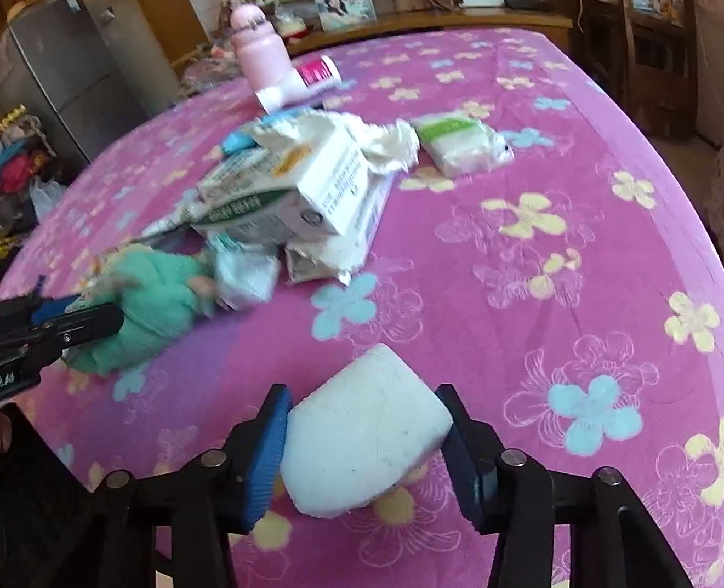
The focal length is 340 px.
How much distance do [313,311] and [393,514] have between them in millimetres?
107

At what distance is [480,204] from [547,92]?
0.745 feet

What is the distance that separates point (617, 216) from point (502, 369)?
0.129m

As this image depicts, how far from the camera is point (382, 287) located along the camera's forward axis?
17.3 centimetres

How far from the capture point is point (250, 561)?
0.103 meters

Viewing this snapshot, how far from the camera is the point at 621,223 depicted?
0.156 meters

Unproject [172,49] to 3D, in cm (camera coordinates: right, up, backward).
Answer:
(-111.7, 148.8, -139.0)

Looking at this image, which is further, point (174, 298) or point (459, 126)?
point (459, 126)

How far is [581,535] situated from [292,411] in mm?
94

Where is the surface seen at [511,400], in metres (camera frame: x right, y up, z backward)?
(0.060, -0.042, -0.121)

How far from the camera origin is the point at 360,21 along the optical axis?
1.159 metres

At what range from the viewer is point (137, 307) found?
0.162 meters

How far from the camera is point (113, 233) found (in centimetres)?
34.5

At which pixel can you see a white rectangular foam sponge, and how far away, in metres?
(369,439), 0.092 metres

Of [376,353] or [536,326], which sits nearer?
[376,353]

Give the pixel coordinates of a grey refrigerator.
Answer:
[62,77]

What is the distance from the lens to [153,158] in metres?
0.494

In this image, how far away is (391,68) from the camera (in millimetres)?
418

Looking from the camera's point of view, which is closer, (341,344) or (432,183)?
(341,344)
